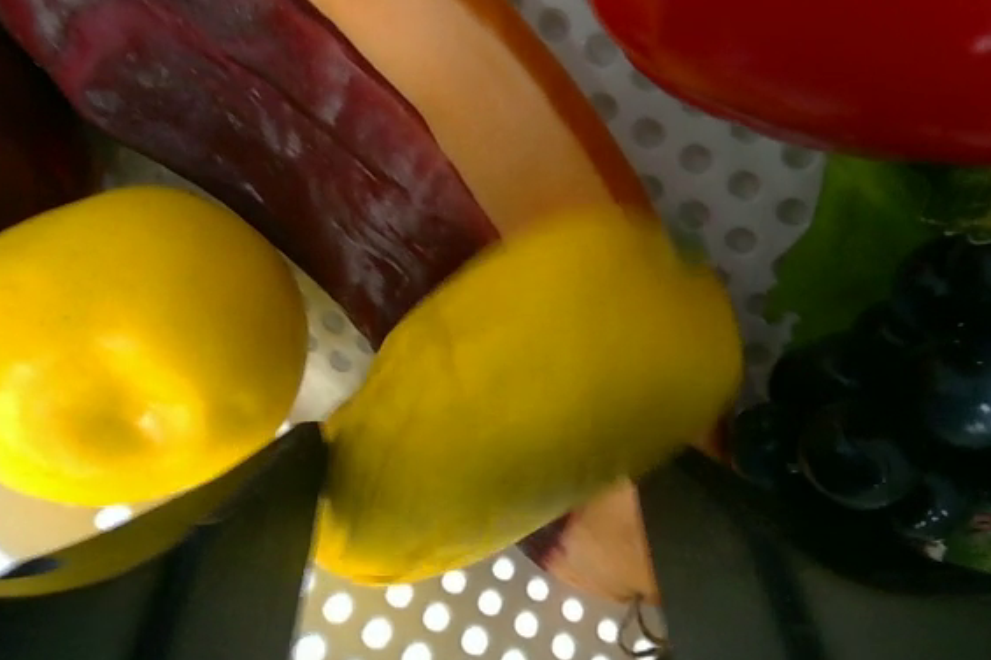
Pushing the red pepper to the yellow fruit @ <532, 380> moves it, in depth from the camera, farther
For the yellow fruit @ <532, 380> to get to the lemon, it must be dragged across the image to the left.
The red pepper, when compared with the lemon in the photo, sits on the right.
